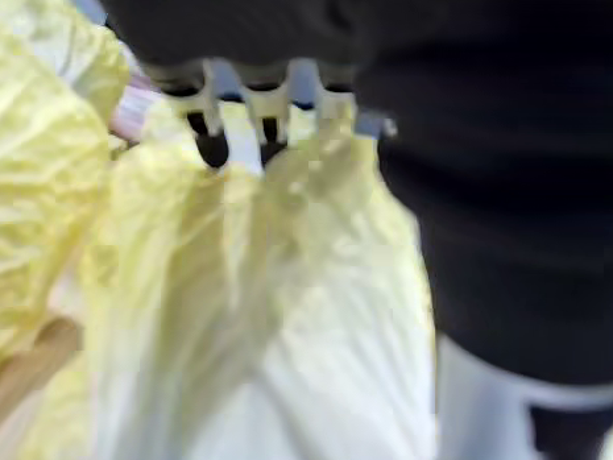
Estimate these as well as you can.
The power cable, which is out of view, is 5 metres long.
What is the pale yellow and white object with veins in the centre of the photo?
Napa cabbage
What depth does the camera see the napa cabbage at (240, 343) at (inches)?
5.1 inches
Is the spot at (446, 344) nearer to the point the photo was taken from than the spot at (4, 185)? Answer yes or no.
Yes
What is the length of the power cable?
The power cable is 5 metres long.
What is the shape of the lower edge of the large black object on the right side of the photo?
The lower edge of the black object is curved.
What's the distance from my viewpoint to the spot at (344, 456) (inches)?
4.2 inches
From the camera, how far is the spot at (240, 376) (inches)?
4.8 inches
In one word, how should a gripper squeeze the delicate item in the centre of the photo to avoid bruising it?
Gently
